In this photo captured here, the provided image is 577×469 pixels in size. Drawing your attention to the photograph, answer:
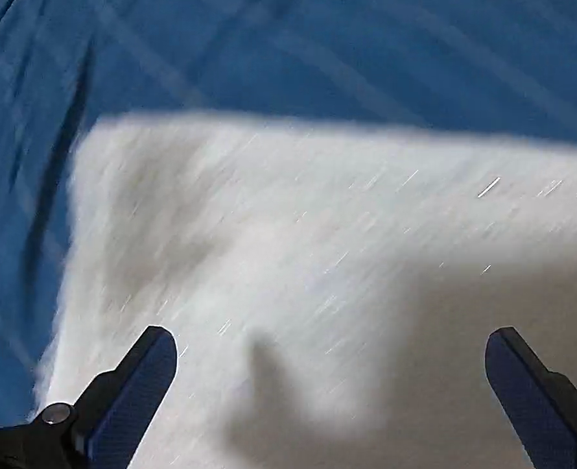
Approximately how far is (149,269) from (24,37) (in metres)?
0.293

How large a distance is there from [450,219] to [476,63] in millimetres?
90

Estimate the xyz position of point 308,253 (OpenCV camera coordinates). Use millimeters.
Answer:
(8, 8, 165)

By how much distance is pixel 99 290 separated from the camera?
0.191 m

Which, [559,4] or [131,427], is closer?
[131,427]

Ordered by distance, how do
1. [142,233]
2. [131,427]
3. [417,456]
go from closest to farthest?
[131,427]
[417,456]
[142,233]

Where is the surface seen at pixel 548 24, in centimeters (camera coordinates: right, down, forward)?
(15.2, -12.5, 17.6)

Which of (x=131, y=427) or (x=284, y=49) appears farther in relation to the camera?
(x=284, y=49)

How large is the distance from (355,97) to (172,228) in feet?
0.356

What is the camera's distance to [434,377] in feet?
0.468

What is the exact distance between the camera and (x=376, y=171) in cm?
16.9

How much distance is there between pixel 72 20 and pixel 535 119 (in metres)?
0.349

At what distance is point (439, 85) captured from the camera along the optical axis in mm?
176

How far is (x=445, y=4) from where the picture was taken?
19.1 cm

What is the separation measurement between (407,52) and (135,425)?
0.200m

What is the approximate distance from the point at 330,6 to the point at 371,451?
22.9 cm

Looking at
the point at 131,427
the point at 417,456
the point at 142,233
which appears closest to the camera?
the point at 131,427

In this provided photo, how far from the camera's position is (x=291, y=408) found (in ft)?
0.499

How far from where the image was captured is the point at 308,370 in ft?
0.501

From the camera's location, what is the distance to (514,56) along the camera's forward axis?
0.174m

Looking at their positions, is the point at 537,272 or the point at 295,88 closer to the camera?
the point at 537,272

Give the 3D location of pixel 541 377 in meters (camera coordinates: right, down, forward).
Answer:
(0.059, 0.035, 0.077)

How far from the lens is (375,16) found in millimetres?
197
